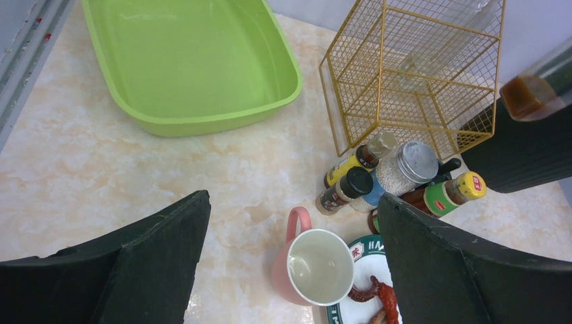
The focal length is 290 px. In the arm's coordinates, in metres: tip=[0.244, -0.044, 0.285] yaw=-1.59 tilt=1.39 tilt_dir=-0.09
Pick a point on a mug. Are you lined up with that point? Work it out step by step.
Mug: at (317, 266)
Going straight down, the gripper lands at: (220, 274)
Gap right in the picture ≈ 0.120 m
Gap up in the picture ≈ 0.010 m
Picture right, in the arm's axes = (cos(yaw), sin(yaw)) = (cos(-1.59), sin(-1.59)) = (-0.019, -1.000)
Picture up, in the arm's axes = (-sin(yaw), cos(yaw)) = (1.000, -0.019)
Move = gap right × picture right + gap up × picture up = 0.120 × (-0.019, -1.000) + 0.010 × (1.000, -0.019) = (0.008, -0.120) m
Goal = tip + move = (0.244, -0.044) + (0.008, -0.120) = (0.252, -0.164) m
Distance to move = √(0.008² + (-0.120)²) = 0.120 m
Lined up (within 0.02 m)? 0.120 ≥ 0.02, so no
